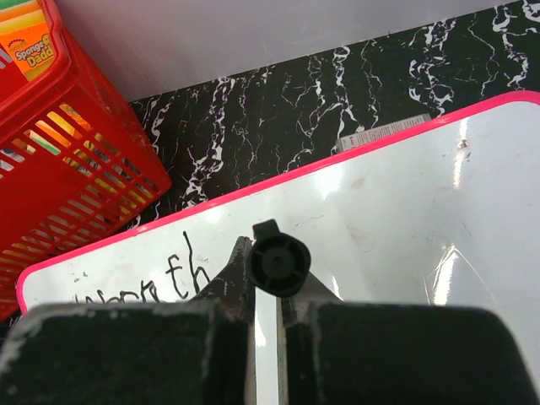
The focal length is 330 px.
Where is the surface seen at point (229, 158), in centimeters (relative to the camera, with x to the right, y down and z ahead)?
(-6.9, -7.4, 51.2)

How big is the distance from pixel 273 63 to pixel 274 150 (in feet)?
0.633

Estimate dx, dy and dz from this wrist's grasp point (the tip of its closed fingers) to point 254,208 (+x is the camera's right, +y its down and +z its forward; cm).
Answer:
(-1.1, -1.8, 7.5)

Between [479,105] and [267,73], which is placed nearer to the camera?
[479,105]

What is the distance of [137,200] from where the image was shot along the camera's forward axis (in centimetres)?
49.6

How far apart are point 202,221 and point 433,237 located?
0.152 m

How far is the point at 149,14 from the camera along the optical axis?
51.3cm

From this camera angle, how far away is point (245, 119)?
54.0cm

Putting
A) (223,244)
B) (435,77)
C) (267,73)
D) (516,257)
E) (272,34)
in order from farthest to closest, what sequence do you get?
(267,73) → (272,34) → (435,77) → (223,244) → (516,257)

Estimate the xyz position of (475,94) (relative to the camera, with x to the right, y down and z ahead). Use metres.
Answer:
(0.253, -0.140, 0.410)

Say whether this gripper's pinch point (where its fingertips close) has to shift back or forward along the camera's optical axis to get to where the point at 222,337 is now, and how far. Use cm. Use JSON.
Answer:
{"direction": "back", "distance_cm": 10.2}

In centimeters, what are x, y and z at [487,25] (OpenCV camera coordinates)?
(29.6, -25.0, 45.3)

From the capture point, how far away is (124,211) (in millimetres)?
502

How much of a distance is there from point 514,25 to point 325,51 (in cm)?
26.1

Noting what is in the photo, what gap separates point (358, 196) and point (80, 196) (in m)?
0.386

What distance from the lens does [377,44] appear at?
51.1 cm

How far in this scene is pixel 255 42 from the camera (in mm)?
548

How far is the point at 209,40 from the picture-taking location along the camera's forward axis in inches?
21.63

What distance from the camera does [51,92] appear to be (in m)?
0.317

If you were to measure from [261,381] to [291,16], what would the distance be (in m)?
0.498

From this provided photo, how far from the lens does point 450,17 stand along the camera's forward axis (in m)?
0.482

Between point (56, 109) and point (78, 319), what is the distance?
37.9 centimetres

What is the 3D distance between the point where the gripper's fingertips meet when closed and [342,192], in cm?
8.0

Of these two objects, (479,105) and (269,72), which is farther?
(269,72)

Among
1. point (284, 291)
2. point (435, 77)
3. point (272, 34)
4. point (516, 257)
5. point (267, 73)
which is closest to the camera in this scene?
point (284, 291)

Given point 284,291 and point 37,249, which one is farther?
point 37,249

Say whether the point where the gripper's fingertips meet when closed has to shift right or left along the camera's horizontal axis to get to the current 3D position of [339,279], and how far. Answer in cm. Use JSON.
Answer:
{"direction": "right", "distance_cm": 4.4}
